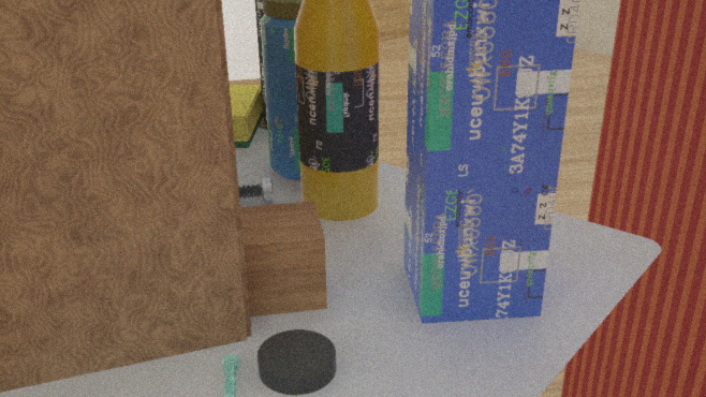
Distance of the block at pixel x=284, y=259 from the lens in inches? 18 inches
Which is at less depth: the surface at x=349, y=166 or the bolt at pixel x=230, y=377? The bolt at pixel x=230, y=377
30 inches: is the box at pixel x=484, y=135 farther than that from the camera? No
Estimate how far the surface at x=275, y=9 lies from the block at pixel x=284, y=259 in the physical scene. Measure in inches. 9 inches
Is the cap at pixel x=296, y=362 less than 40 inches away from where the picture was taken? Yes
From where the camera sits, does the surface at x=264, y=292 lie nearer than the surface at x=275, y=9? Yes
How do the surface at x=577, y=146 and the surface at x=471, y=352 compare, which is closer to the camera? The surface at x=471, y=352
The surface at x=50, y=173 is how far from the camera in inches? 14 inches
